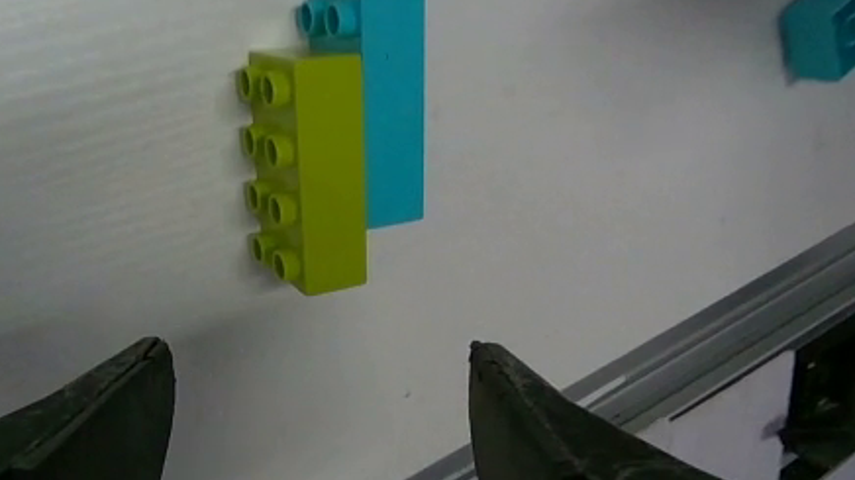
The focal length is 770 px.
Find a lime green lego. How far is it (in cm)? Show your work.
Position in the image: (302, 138)
Endpoints: (299, 56), (305, 293)
Apparent size = sqrt((305 - 299)**2 + (293 - 56)**2) = 237 px
Physical size ~ 6.3 cm
Distance = focal length * physical size / apparent size = 770 * 6.3 / 237 = 20.5 cm
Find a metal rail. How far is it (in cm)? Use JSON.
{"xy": [828, 283], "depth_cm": 40.2}
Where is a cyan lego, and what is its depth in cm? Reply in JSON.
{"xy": [834, 24], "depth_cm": 30.4}
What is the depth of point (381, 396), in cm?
27.7
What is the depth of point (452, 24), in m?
0.24
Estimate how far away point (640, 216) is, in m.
0.31
